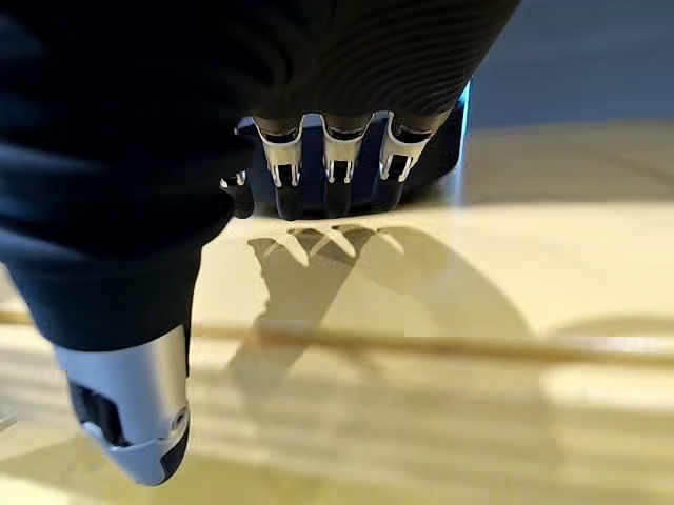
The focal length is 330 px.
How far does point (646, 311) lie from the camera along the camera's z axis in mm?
110

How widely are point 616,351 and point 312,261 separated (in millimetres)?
112

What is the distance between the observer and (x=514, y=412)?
0.099 meters

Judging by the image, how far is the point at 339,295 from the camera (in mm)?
134

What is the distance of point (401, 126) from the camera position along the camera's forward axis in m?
0.108

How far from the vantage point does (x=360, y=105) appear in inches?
3.32

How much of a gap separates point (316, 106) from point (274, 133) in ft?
0.145

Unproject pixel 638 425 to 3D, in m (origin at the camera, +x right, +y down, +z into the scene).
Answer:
(0.087, 0.043, 0.090)

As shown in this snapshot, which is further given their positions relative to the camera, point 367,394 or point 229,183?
point 229,183

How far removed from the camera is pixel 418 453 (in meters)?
0.105

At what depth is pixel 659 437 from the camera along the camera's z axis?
87mm

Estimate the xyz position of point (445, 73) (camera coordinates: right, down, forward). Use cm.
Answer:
(2.8, -4.3, 7.4)

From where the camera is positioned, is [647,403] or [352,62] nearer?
[352,62]

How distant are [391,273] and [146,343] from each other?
10.1cm

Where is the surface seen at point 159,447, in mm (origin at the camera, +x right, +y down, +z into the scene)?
(-38, 42, 78)

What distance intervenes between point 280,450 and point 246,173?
0.127 metres

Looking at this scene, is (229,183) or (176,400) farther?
(229,183)

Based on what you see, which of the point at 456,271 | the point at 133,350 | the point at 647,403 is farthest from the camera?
the point at 456,271

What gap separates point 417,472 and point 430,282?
0.219ft

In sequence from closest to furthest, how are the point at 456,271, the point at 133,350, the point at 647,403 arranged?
1. the point at 133,350
2. the point at 647,403
3. the point at 456,271

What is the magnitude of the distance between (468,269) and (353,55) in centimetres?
9.7

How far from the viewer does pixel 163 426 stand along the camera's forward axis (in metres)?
0.076

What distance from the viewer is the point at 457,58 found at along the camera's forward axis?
0.230 feet
